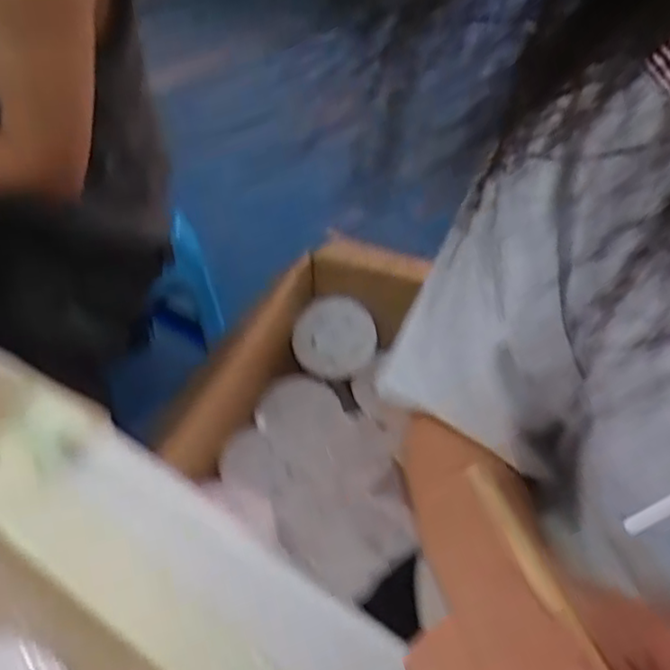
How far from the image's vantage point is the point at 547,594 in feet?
0.571

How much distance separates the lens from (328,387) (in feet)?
3.360

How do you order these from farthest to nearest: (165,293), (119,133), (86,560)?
(165,293) > (119,133) > (86,560)

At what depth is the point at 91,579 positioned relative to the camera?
384mm

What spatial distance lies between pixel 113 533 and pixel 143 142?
0.638 meters

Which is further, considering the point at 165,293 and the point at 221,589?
the point at 165,293

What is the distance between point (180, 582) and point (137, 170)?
683 mm

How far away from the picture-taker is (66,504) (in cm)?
41.4

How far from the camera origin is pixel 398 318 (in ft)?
3.511

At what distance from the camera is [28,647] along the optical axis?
0.352 metres

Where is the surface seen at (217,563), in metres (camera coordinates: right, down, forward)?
(-0.068, 0.131, 0.386)

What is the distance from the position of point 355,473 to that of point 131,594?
611 mm

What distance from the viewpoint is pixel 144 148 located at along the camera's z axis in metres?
0.911

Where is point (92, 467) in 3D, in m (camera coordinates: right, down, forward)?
(-0.157, 0.086, 0.435)

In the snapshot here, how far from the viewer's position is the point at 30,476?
1.386ft

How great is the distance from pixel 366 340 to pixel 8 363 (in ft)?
2.065

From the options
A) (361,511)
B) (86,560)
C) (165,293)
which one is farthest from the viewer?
(165,293)

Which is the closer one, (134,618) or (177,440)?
(134,618)

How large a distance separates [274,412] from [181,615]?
616 millimetres

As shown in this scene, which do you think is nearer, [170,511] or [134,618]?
[134,618]

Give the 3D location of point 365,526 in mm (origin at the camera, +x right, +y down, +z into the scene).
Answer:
(43, 273, 959)

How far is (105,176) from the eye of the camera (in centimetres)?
86.4

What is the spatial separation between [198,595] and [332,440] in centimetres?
58.9
